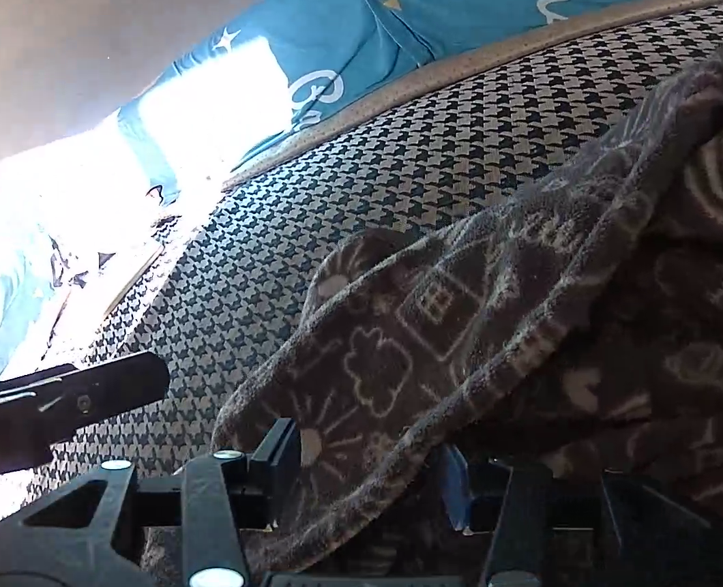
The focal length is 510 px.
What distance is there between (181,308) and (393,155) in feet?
0.828

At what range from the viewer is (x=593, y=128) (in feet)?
1.033

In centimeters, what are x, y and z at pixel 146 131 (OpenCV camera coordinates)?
(-30.4, -23.2, 65.2)

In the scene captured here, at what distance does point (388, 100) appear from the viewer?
0.504 metres

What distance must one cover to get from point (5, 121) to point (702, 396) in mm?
1176

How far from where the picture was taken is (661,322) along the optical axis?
119mm

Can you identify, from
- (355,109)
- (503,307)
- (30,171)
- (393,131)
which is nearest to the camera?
(503,307)

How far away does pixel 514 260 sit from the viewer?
0.163 metres

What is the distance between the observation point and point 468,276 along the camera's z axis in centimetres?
18.3

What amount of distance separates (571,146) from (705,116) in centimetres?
22.8

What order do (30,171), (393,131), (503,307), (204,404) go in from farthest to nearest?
1. (30,171)
2. (393,131)
3. (204,404)
4. (503,307)

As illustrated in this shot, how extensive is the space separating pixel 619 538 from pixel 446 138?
1.255 feet

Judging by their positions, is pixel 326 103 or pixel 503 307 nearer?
pixel 503 307

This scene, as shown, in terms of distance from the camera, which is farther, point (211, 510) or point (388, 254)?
point (388, 254)

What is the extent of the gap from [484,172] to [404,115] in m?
0.158

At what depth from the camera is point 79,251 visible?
800mm

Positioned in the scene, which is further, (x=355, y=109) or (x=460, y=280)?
(x=355, y=109)

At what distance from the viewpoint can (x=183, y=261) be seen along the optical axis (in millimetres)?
540

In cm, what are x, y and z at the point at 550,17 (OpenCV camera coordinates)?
(18.5, -27.5, 42.5)

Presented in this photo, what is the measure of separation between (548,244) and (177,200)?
0.605 m

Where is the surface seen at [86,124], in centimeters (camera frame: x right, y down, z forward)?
(-61.3, -38.3, 97.3)

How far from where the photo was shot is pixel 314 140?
1.803 feet

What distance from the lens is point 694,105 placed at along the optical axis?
0.104 metres
